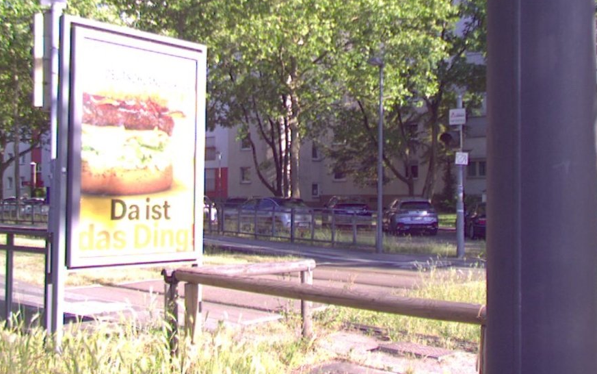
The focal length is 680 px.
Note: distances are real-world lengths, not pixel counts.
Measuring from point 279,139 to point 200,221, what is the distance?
39194 mm

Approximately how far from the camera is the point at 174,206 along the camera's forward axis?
6.04 meters

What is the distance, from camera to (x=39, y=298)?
9.07 meters

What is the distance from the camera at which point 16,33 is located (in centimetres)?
2853

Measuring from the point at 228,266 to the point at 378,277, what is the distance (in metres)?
7.06

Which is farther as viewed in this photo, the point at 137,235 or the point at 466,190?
the point at 466,190

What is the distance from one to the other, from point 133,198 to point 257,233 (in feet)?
45.4

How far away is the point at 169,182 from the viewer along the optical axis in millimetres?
5988

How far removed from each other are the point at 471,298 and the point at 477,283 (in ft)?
6.28

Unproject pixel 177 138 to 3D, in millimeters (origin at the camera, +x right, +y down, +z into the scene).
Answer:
(-1084, -424, 6092)

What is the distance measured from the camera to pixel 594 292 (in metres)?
9.74

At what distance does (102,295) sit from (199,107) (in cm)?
447

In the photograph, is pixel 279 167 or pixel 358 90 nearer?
pixel 358 90

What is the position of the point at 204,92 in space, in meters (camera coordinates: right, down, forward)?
(-0.88, -0.85, 6.32)

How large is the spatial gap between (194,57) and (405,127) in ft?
136

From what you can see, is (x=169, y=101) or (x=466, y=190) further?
(x=466, y=190)

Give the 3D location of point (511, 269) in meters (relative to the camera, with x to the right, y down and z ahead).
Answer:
(4.08, 1.54, 13.17)

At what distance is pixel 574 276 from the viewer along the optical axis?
10934 millimetres

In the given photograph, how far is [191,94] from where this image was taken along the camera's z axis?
617cm

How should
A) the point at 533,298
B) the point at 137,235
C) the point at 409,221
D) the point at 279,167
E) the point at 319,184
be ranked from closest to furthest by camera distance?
1. the point at 137,235
2. the point at 533,298
3. the point at 409,221
4. the point at 279,167
5. the point at 319,184

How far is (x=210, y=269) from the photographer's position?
16.6 feet

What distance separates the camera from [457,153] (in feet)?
154

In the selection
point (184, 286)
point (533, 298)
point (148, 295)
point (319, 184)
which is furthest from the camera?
point (319, 184)
